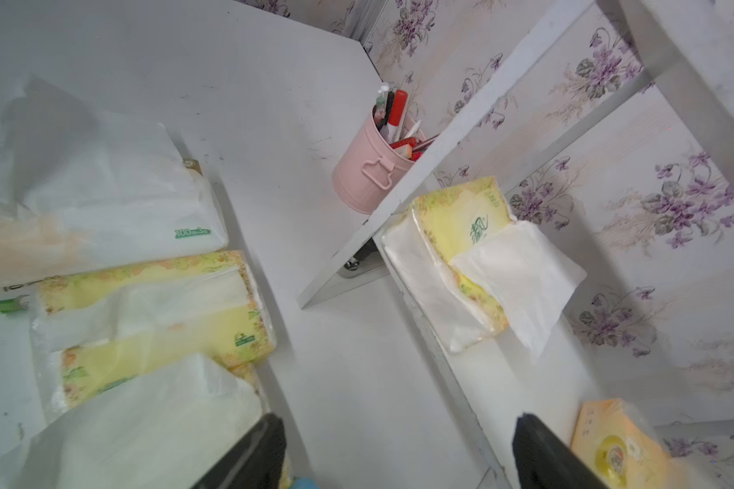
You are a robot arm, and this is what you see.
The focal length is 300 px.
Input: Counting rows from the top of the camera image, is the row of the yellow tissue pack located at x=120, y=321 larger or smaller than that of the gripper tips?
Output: The row number is smaller for the yellow tissue pack located at x=120, y=321.
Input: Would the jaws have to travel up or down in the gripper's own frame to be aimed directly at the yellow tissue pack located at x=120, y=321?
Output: In the gripper frame, the vertical direction toward the yellow tissue pack located at x=120, y=321 is down.
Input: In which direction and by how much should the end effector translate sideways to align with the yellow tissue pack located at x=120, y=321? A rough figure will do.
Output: 0.19 m to the left to line up with the yellow tissue pack located at x=120, y=321.
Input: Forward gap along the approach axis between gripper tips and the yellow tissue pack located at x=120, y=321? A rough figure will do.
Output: Roughly 0.10 m.
